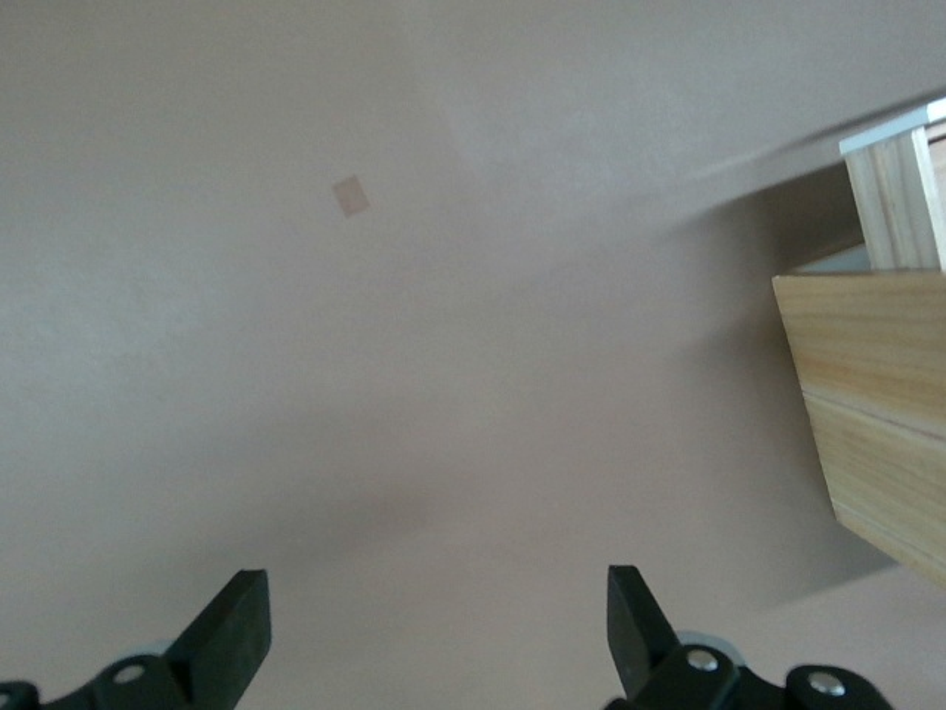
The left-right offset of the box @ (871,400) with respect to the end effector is 32.0 cm right.
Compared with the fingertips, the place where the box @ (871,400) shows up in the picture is higher.
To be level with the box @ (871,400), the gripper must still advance 28.5 cm.
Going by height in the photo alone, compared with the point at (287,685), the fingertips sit higher.
